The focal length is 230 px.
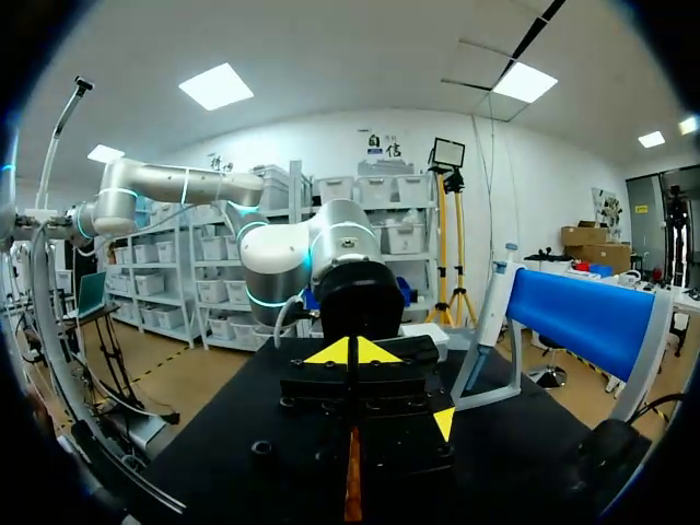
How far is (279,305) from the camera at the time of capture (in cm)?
33.2

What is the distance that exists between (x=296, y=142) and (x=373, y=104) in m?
0.980

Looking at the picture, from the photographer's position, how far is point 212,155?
2.392 metres

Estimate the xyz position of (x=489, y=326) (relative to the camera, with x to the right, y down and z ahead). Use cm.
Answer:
(18.1, 9.5, 26.2)

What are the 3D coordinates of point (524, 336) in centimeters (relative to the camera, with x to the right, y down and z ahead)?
(185.2, 88.2, 190.5)

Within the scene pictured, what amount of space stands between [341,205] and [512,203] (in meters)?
2.759

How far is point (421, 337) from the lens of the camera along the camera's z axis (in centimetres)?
19.8

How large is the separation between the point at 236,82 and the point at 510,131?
3.244 meters

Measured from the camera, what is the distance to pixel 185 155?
95.27 inches

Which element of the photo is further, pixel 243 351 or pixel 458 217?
pixel 243 351

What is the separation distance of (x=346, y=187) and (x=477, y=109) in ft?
6.567

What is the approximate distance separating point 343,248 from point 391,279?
107 mm

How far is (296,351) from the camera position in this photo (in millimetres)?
627

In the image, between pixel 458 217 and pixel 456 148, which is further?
pixel 458 217

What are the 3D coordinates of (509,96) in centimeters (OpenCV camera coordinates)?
(171.6, -176.6, 166.8)

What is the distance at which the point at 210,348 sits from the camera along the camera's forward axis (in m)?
2.032

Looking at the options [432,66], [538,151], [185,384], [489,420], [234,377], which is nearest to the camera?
[489,420]

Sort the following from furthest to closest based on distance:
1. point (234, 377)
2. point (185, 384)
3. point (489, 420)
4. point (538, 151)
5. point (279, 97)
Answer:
point (538, 151) → point (279, 97) → point (185, 384) → point (234, 377) → point (489, 420)

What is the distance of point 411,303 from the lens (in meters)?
1.888

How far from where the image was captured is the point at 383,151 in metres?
2.313

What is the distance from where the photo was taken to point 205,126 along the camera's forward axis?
82.66 inches

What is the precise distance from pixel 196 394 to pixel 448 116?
12.331ft

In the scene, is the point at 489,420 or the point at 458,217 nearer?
the point at 489,420
